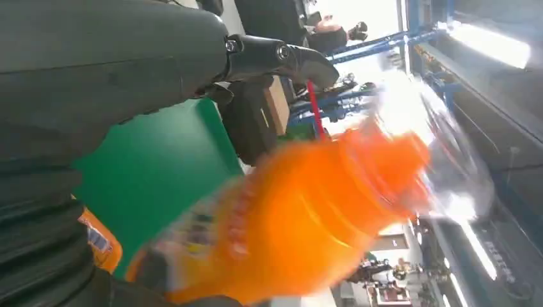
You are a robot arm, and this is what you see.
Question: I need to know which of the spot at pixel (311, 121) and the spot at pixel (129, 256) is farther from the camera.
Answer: spot at pixel (311, 121)

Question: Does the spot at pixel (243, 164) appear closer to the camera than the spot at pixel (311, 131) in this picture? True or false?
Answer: true

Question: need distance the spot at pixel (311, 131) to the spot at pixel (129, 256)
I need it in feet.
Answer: 6.7

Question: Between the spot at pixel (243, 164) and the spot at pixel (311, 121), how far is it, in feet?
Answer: 5.2

